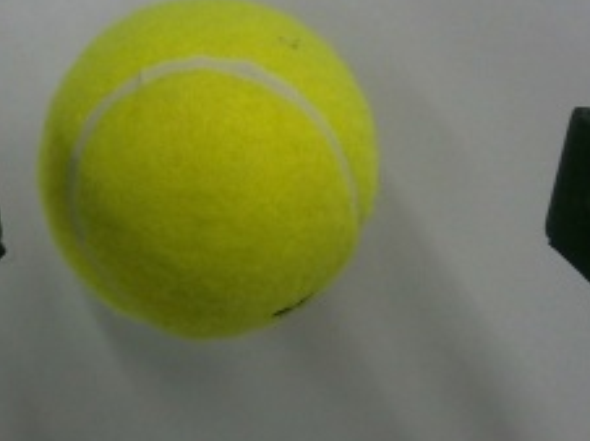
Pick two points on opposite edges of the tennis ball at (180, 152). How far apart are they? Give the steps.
True size ≈ 5.8 cm
Endpoints: (55, 99), (358, 229)
Apparent size = √((358 − 55)² + (229 − 99)²) = 330 px
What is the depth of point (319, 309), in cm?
14.2
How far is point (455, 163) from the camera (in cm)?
15.0
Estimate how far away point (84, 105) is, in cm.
9.4
